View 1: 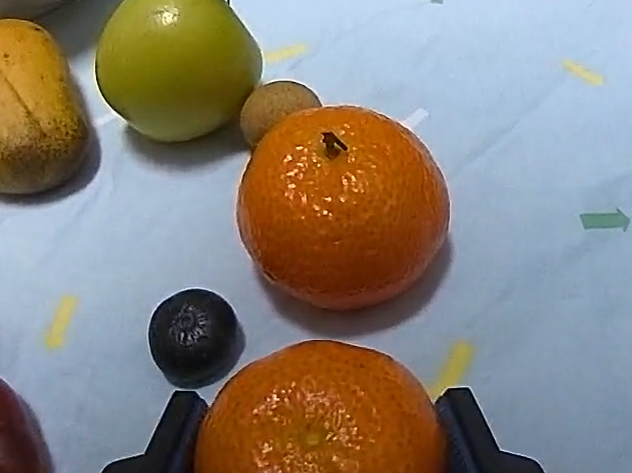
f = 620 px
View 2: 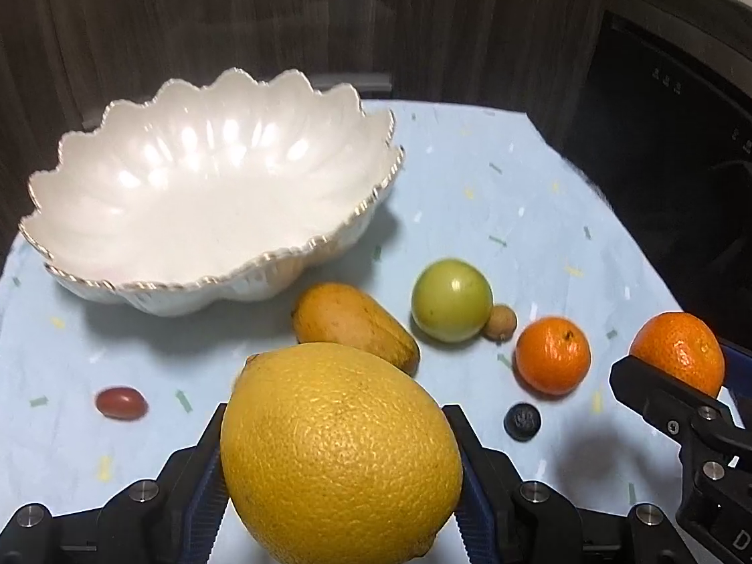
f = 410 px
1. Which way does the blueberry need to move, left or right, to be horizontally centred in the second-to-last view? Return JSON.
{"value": "right"}
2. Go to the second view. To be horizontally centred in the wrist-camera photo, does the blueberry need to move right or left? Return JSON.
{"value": "left"}
